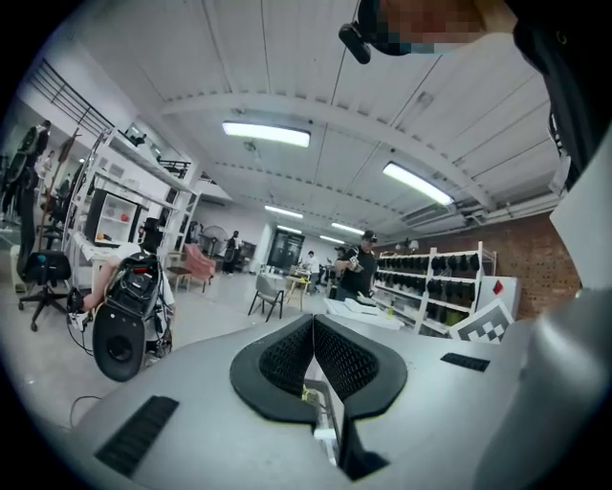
1. Need depth of pixel [198, 295] from the camera. In m, please.
About 2.19 m from the camera.
2. Need depth of pixel [414, 251] from the camera. In m, please.
About 3.03 m from the camera.
3. Need depth of pixel [439, 257] from the camera. In m, please.
About 2.06 m from the camera.
4. Need depth of pixel [336, 182] from the camera. In m, please.
About 2.82 m from the camera.
